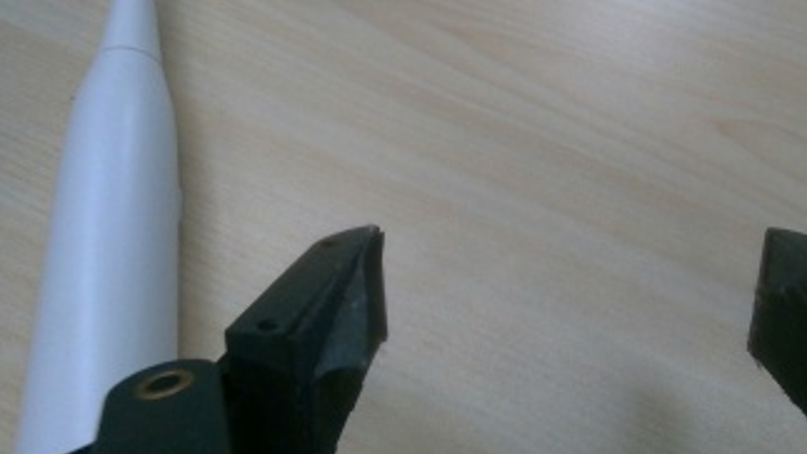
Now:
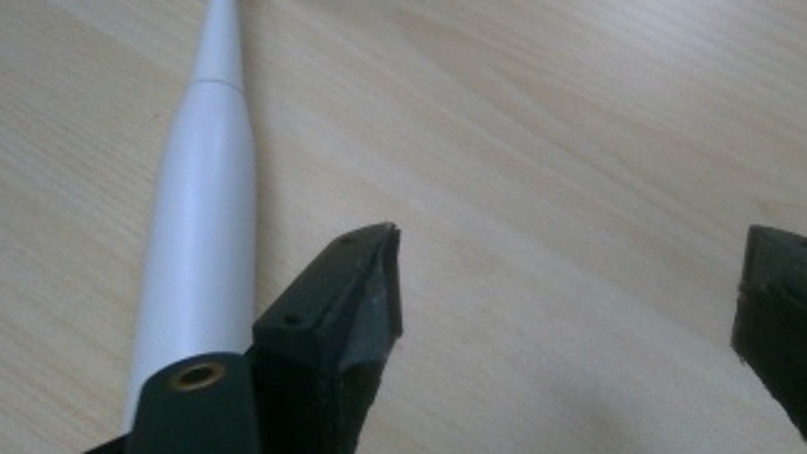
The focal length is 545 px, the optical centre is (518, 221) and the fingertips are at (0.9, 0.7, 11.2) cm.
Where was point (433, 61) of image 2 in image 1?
[364, 20]
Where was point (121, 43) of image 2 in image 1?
[30, 32]
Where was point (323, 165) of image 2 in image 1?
[252, 129]
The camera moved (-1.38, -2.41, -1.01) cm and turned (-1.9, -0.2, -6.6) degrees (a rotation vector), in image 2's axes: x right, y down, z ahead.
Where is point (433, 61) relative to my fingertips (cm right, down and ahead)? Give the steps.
Same point in image 1: (364, 20)
Lens distortion: small
Corrected for the turn = (364, 20) rotated by (1.9, 0.2, 6.6) degrees = (389, -17)
Shift in y = -17 − 61 = -78 px
Pixels from centre = -17 − 221 = -238 px
Depth = (focal length × move down − pixels from centre × move ahead) / shift = (545 × (-2.41) − (-238) × (-1.01)) / (-78) = (-1313.45 − 240.38) / (-78) = -1553.83 / (-78) = 19.9 cm
Right of the camera = (x − centre x) × depth / focal length = (433 − 518) × 19.9 / 545 = -3.1 cm
Down from the camera = (y − centre y) × depth / focal length = (61 − 221) × 19.9 / 545 = -5.8 cm
From the fingertips = (right, down, depth) − fingertips = (-3.1, -5.8, 19.9) − (0.9, 0.7, 11.2) = (-4.0, -6.5, 8.7) cm
Between the fingers? no
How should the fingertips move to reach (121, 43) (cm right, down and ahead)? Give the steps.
Same point in image 1: (30, 32)
Lens distortion: small
Corrected for the turn = (30, 32) rotated by (1.9, 0.2, 6.6) degrees = (53, -43)
Shift in y = -43 − 43 = -86 px
Pixels from centre = -43 − 221 = -264 px
Depth = (focal length × move down − pixels from centre × move ahead) / shift = (545 × (-2.41) − (-264) × (-1.01)) / (-86) = (-1313.45 − 266.64) / (-86) = -1580.09 / (-86) = 18.4 cm
Right of the camera ≈ -13.6 cm
Down from the camera ≈ -6.1 cm
From the fingertips = (right, down, depth) − fingertips = (-13.6, -6.1, 18.4) − (0.9, 0.7, 11.2) = (-14.5, -6.8, 7.2) cm
Between the fingers? no
